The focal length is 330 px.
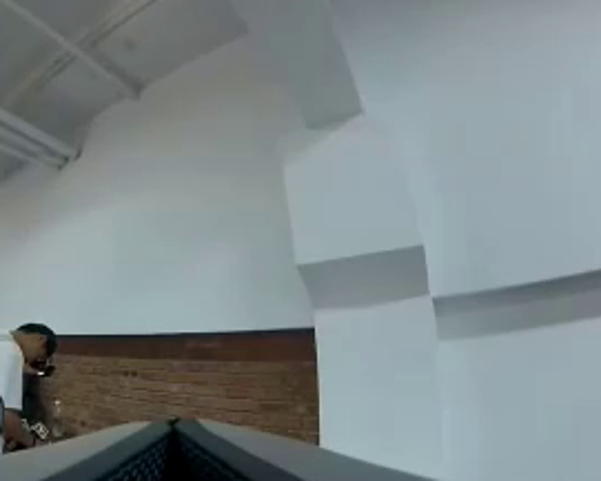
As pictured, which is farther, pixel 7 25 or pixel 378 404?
pixel 7 25

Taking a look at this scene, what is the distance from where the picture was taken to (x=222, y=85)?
1.810m

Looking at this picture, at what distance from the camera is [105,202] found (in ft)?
6.163

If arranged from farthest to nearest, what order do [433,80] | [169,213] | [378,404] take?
[169,213], [433,80], [378,404]

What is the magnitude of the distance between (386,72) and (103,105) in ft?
6.269

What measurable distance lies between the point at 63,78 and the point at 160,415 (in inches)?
88.88

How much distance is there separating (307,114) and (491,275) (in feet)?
2.816

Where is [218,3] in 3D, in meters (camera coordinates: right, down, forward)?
(-0.367, -1.321, 1.625)

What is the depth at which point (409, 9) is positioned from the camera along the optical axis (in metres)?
1.535

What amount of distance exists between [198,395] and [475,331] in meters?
1.235

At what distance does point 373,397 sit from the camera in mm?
1132

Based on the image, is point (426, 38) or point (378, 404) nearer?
point (378, 404)

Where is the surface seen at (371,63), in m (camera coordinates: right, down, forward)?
(0.360, -0.809, 1.530)

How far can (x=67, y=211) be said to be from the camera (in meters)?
1.984

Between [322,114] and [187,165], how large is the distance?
0.863m

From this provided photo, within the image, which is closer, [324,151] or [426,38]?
[324,151]

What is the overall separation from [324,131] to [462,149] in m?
0.544

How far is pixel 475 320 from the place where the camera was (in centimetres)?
124.3

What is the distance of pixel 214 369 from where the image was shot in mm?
1509

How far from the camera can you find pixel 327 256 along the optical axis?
3.752 ft

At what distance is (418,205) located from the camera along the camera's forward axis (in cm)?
132.8

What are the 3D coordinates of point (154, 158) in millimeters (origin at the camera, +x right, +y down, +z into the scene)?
(-841, -505, 1832)

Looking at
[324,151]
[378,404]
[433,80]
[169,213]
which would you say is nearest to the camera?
[378,404]
